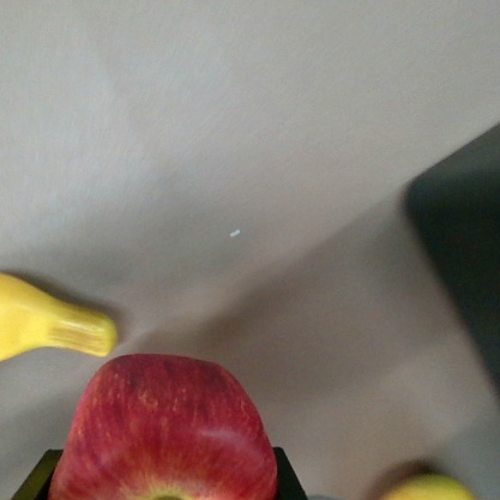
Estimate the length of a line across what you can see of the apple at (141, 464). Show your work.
True span: about 5.8 cm
Endpoints: (56, 464), (276, 464)
Span in pixels = 276 - 56 = 220 px
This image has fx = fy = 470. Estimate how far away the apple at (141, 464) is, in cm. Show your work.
Distance from the camera = focal length * true span / span in pixels = 470 * 5.8 / 220 = 12.4 cm
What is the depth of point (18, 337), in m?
0.174
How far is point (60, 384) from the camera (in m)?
0.211
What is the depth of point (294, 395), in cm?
22.1
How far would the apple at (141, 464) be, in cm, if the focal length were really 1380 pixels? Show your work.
Distance from the camera = focal length * true span / span in pixels = 1380 * 5.8 / 220 = 36.4 cm
